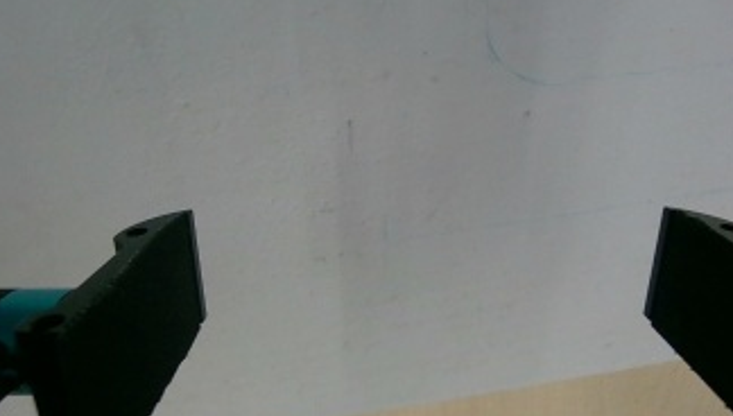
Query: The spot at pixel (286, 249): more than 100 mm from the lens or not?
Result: yep
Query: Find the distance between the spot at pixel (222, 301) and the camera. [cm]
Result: 25.2 cm
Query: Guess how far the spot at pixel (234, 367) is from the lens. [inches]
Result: 10.7 in
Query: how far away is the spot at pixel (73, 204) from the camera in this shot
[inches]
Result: 8.6 in
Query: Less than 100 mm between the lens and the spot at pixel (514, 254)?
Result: nope
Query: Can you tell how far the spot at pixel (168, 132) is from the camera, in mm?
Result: 212 mm
